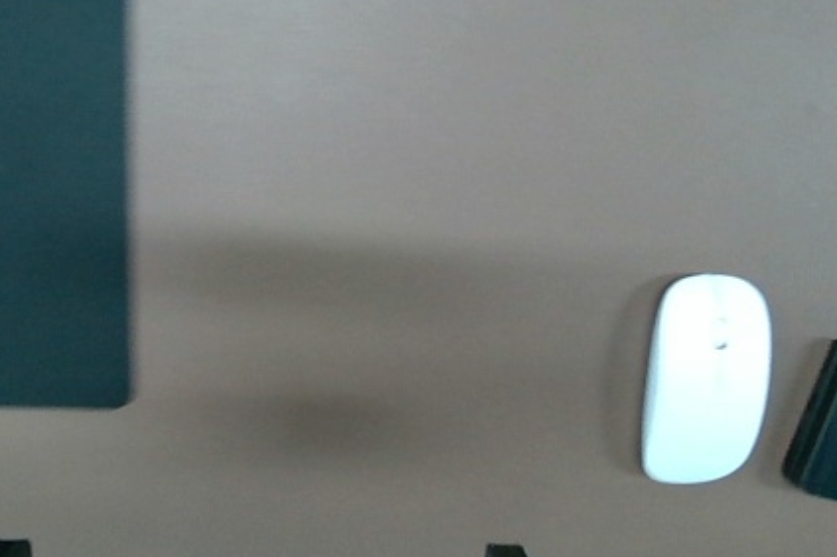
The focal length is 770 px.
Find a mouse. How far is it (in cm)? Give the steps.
Pixel: (707, 386)
Edge pixels: (698, 482), (718, 275)
Apparent size = sqrt((718 - 698)^2 + (482 - 275)^2) = 208 px
Real size ≈ 11.0 cm
Distance from the camera = focal length * real size / apparent size = 770 * 11.0 / 208 = 40.7 cm
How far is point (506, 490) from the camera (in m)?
0.41
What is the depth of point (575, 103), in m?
0.37
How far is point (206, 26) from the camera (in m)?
0.35
